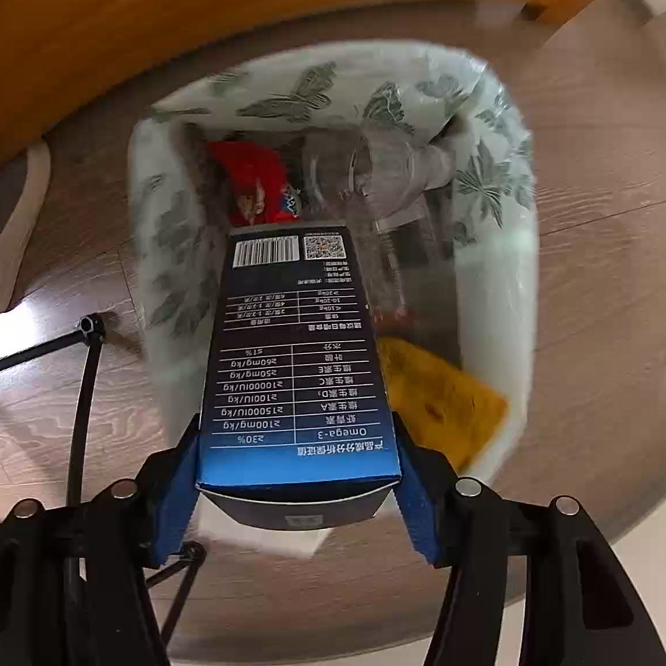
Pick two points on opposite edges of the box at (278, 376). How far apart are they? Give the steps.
True span ≈ 5.7 cm
Opposite edges: (207, 376), (381, 376)
Apparent span = 381 - 207 = 174 px
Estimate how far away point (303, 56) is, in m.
0.124
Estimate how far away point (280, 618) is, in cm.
46.1
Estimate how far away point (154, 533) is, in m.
0.066
